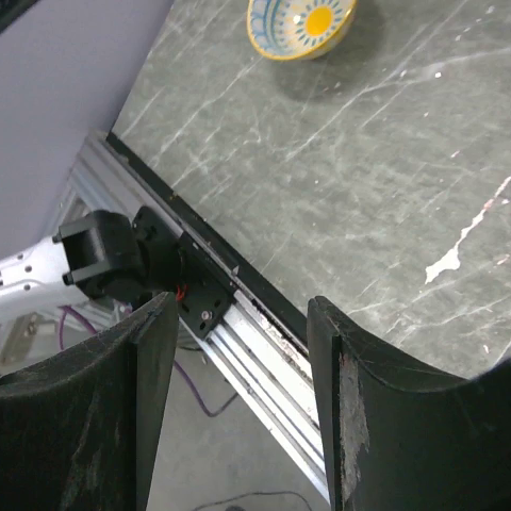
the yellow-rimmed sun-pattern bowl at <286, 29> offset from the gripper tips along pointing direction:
40 cm.
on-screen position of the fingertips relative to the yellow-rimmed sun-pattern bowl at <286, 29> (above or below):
Below.
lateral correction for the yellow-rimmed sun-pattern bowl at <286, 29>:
3 cm right.
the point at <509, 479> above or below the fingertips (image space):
Below.
